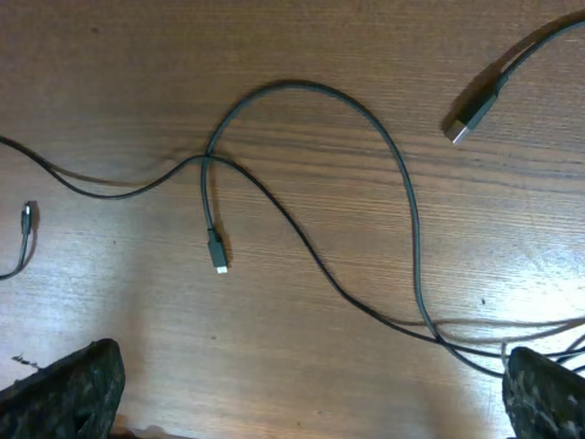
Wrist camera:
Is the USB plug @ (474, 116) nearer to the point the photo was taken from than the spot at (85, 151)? Yes.
